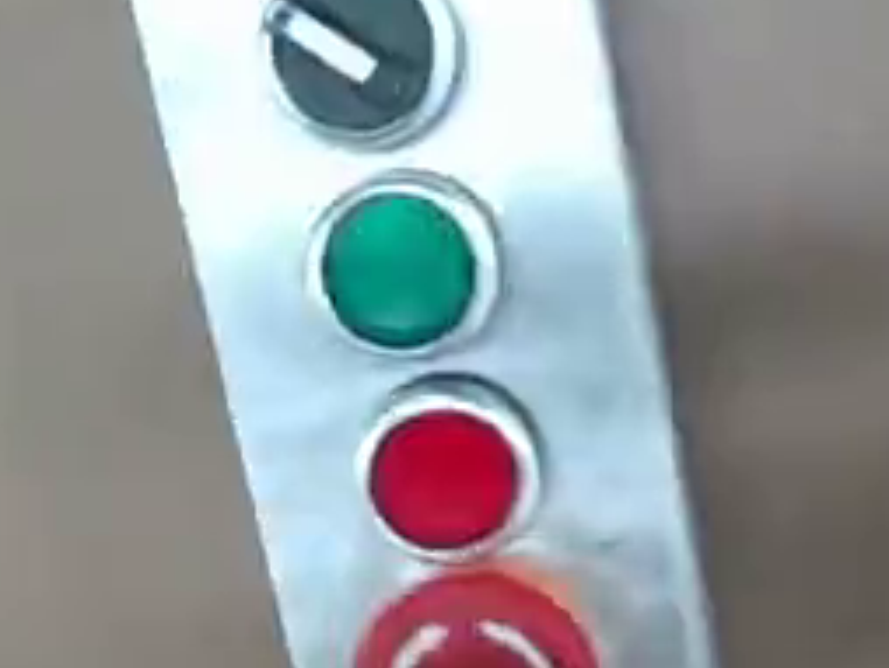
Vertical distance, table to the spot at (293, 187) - 7.0 centimetres
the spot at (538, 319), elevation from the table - 6.9 centimetres
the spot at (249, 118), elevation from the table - 6.9 centimetres
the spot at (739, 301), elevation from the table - 0.0 centimetres
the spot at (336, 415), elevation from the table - 6.9 centimetres
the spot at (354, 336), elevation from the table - 7.9 centimetres
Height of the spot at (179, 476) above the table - 0.0 centimetres
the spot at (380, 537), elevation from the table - 7.0 centimetres
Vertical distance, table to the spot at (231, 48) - 6.9 centimetres
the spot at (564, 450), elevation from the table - 6.9 centimetres
